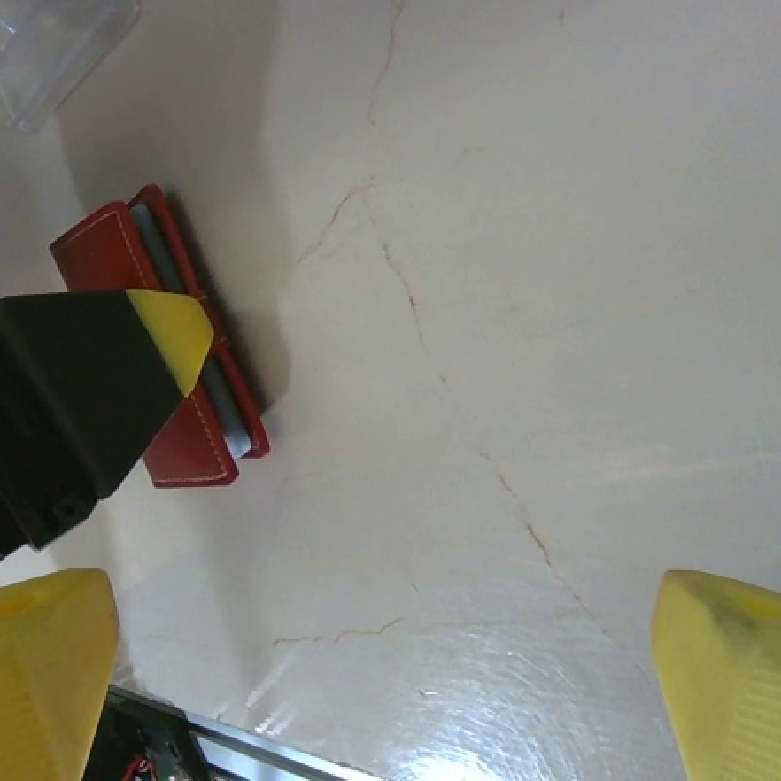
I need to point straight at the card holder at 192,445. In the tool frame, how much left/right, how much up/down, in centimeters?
7.0 cm left / 7.1 cm down
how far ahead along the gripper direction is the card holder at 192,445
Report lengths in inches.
approximately 5.6 in
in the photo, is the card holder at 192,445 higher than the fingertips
yes
